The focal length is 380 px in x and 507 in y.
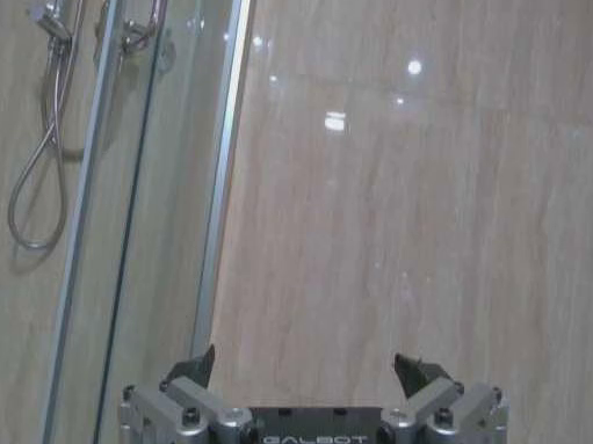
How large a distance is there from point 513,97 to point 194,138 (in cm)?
77.1

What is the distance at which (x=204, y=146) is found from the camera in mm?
856

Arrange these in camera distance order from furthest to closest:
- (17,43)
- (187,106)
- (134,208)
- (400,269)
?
1. (17,43)
2. (400,269)
3. (187,106)
4. (134,208)

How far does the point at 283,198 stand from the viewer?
3.047ft

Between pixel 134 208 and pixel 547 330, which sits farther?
pixel 547 330

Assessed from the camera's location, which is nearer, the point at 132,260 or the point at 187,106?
the point at 132,260

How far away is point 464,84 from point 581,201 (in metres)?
0.345

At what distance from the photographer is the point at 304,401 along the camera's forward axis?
838 mm

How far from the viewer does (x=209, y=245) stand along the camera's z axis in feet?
2.844

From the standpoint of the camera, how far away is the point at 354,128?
3.134 feet

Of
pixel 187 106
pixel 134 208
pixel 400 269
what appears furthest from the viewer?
pixel 400 269

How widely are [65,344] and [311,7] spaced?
0.850 metres

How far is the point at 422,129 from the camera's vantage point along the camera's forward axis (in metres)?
0.947

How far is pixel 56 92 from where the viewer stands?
992 mm

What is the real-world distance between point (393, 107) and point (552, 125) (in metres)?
0.384

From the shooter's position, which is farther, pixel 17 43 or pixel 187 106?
pixel 17 43

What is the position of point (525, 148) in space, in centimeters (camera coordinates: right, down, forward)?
(55.3, -13.2, 92.9)

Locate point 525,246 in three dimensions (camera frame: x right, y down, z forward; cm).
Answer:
(53.9, 4.4, 89.8)

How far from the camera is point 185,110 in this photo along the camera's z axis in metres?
0.746

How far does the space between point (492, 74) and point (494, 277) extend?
379 mm

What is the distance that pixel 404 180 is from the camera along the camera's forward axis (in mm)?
929

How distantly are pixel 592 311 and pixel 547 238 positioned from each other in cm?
15.5

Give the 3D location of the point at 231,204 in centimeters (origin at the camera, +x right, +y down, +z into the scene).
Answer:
(-16.3, -3.2, 93.0)
